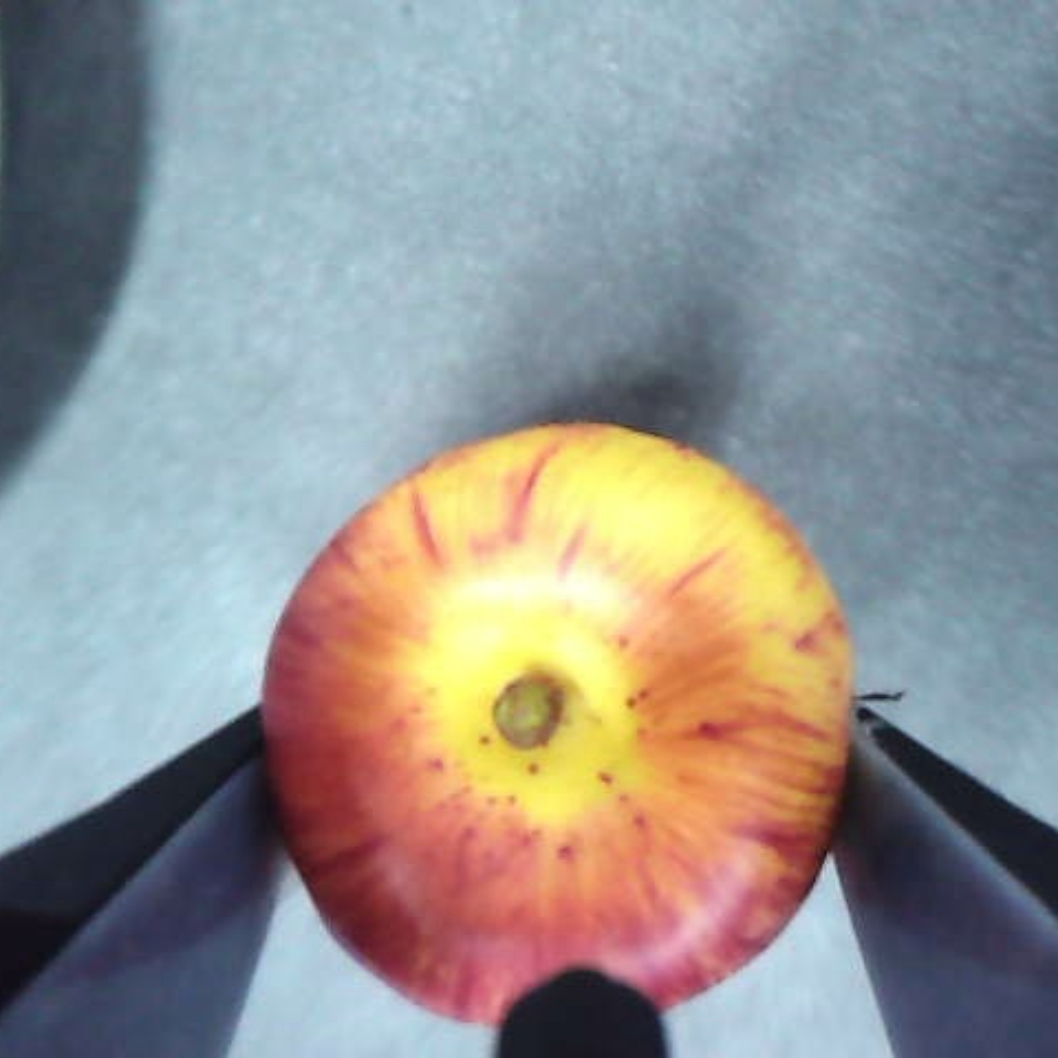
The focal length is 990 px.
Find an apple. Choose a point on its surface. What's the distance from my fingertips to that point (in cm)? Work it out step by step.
Where the fingertips would meet: at (565, 717), depth ≈ 13.4 cm
Apple: at (560, 671), depth ≈ 10.8 cm
Ahead = object depth - fingertip depth = 10.8 - 13.4 = -2.6 cm
Right of the fingertips ≈ 0.0 cm
Down from the fingertips ≈ -1.0 cm
Distance = √(ahead² + right² + down²) = √((-2.6)² + 0.0² + (-1.0)²) = 2.8 cm
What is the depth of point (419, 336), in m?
0.167
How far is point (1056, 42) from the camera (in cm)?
16.4
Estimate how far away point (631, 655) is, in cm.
10.7
